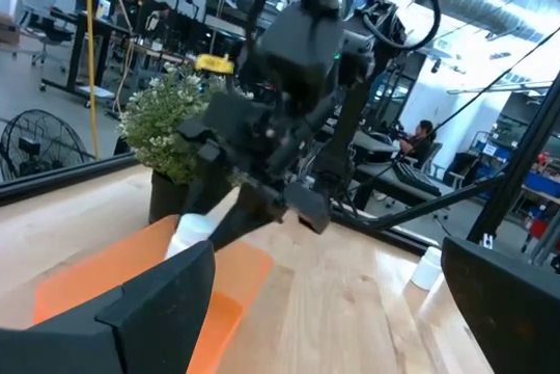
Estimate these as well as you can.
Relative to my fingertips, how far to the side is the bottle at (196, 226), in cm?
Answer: 10.5cm left
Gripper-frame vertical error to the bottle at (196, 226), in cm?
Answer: 8.6cm down
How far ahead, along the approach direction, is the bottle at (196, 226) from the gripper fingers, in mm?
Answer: approx. 192mm
